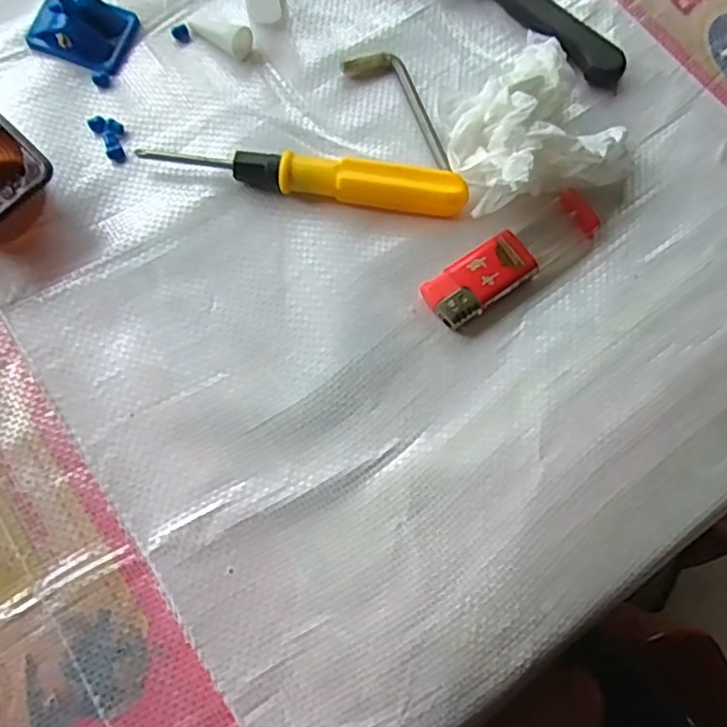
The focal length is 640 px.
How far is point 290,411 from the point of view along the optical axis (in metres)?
0.26

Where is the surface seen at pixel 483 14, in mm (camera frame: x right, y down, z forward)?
(60, -173, 316)

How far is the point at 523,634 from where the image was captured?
229 mm

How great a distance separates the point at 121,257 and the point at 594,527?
0.23 metres

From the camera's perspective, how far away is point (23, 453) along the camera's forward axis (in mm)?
252

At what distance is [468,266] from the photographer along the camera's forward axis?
0.27 metres

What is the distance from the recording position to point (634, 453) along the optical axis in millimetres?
247

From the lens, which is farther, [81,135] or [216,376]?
[81,135]

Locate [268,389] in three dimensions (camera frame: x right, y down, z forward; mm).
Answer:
(-39, 10, 261)

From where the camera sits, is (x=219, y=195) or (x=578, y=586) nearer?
(x=578, y=586)

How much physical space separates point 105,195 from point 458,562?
0.722ft

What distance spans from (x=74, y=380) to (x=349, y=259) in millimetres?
125

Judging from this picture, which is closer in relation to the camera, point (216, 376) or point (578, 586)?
point (578, 586)

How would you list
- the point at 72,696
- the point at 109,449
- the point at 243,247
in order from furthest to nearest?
the point at 243,247
the point at 109,449
the point at 72,696

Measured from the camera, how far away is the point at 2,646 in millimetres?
232

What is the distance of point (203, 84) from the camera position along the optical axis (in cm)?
30.8

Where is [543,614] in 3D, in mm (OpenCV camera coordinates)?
(65, 91, 231)

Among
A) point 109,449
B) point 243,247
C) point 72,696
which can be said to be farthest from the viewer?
point 243,247

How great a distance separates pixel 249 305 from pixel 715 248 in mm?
203

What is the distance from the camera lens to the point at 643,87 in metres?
0.30

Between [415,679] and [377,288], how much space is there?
15.2 centimetres

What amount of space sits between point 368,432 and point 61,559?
0.413 feet

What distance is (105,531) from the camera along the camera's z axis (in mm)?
243
